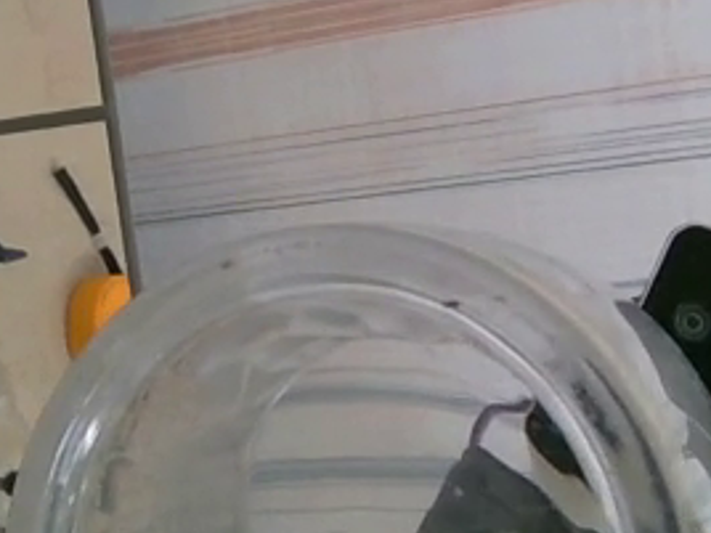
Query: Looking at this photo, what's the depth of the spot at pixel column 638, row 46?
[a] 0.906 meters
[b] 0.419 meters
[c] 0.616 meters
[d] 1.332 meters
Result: c
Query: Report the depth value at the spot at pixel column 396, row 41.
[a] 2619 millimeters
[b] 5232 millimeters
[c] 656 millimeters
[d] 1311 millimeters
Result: c
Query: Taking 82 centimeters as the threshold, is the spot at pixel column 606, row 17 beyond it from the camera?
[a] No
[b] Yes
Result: a
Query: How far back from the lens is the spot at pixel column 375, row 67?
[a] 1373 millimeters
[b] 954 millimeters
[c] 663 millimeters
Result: c
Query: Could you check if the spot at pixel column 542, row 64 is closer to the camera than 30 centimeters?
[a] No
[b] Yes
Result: a
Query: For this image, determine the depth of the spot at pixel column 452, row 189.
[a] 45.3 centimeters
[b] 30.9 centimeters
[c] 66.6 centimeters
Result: c
